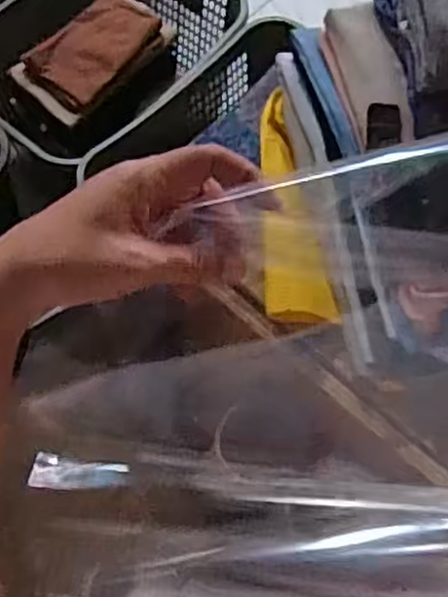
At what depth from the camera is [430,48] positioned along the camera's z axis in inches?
23.74

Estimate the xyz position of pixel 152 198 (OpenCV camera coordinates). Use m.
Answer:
(-0.034, -0.047, 0.329)

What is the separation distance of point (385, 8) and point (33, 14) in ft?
3.306

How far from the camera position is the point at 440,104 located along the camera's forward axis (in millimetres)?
613

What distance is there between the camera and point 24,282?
0.316 metres

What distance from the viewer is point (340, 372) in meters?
0.646

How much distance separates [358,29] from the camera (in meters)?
0.651

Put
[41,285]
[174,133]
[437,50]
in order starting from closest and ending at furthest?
[41,285], [437,50], [174,133]

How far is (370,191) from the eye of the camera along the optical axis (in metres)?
0.622

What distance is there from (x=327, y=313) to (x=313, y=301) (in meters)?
0.017

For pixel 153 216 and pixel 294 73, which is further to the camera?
pixel 294 73

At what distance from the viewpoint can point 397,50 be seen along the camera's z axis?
654 millimetres

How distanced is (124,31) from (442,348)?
1.023 metres

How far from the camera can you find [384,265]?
0.620 metres

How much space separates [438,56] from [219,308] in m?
0.286

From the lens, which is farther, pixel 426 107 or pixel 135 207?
pixel 426 107

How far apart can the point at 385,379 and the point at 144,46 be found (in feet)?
3.217

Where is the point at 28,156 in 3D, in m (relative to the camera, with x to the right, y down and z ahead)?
(-0.364, -0.265, 1.295)

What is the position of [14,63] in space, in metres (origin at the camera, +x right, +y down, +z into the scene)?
(-0.413, -0.463, 1.357)

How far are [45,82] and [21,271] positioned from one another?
3.694 ft

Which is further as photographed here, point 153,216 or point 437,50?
point 437,50

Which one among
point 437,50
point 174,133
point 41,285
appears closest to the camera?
point 41,285

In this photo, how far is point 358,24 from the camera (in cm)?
65.3
